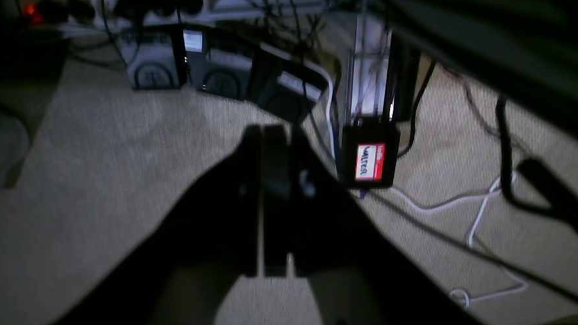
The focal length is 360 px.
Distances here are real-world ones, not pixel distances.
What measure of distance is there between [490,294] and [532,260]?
151mm

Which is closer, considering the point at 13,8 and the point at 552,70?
the point at 552,70

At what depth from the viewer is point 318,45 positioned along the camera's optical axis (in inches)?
26.66

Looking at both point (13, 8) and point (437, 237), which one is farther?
point (437, 237)

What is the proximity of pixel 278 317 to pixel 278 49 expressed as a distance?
0.749 metres

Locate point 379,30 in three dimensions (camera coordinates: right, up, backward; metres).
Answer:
(0.146, 0.214, -0.590)

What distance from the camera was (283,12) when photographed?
1.855 feet

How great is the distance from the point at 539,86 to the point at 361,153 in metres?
0.470

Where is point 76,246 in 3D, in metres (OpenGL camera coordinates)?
(-0.557, -0.220, -0.895)

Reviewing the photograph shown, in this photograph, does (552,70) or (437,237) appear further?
(437,237)

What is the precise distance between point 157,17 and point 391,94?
423 millimetres

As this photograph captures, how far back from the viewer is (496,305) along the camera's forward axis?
1.068m

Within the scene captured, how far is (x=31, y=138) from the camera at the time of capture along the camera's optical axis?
747 millimetres

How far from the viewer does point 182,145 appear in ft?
2.509

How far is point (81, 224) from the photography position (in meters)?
0.860

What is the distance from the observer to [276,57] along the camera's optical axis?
664 millimetres

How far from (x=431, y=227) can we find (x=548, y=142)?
1.040 feet

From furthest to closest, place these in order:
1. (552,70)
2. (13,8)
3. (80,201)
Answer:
(80,201)
(13,8)
(552,70)

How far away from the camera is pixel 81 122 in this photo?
0.733 meters

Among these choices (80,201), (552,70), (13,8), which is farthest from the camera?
(80,201)

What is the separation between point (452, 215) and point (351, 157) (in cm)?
37.9

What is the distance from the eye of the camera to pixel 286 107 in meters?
0.706

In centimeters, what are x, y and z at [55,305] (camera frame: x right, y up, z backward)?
(-69.6, -42.6, -100.5)
